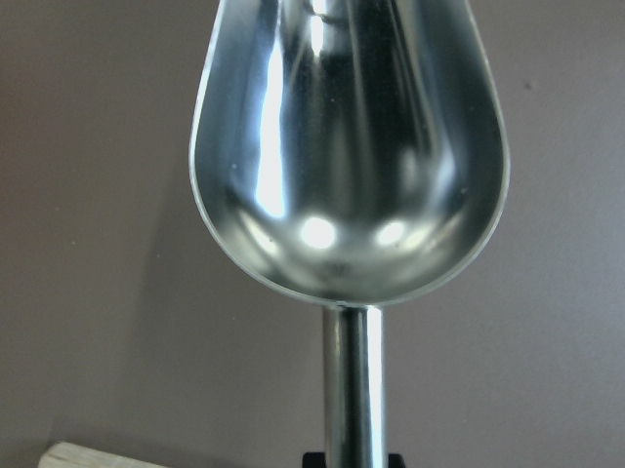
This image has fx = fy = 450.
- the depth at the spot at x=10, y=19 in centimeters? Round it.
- around 25 centimetres
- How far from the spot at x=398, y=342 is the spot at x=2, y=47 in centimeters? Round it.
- around 27 centimetres
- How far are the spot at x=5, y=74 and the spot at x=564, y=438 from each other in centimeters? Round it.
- around 38 centimetres
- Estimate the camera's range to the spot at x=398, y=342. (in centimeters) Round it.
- around 26 centimetres
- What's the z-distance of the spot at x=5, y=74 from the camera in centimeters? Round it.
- around 25 centimetres
